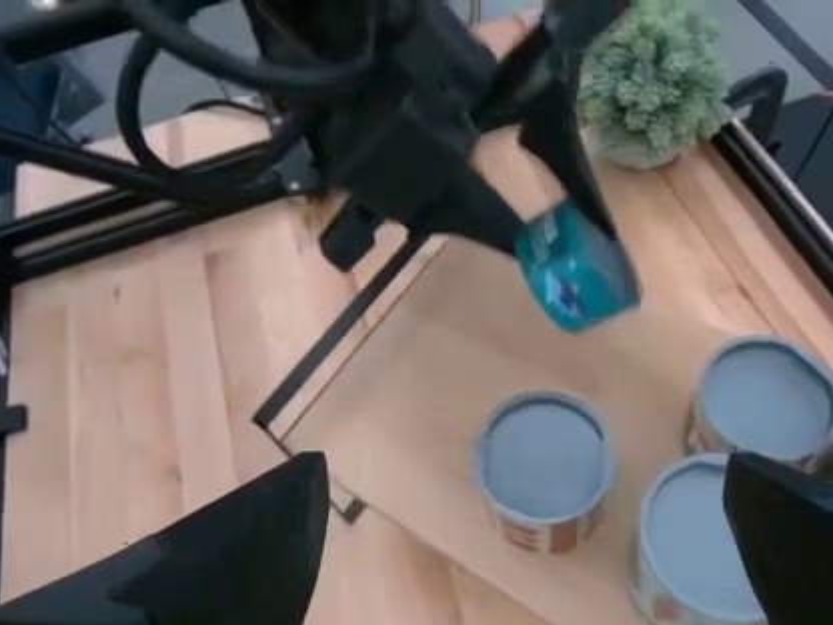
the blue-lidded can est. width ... 5 cm.
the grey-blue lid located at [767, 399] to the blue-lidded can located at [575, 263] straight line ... 11 cm.
